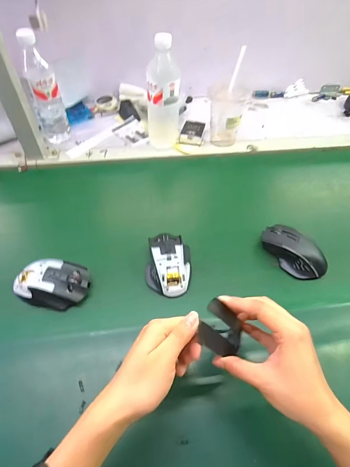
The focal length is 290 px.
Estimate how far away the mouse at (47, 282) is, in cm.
44.1
